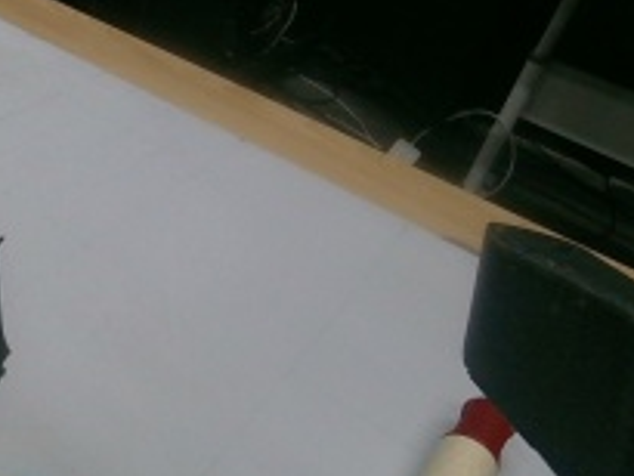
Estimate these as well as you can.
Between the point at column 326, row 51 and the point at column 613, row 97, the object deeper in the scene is the point at column 326, row 51.
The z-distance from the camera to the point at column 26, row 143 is 0.38 m.
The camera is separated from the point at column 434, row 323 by 0.36 m.
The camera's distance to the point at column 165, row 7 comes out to 1.56 m.
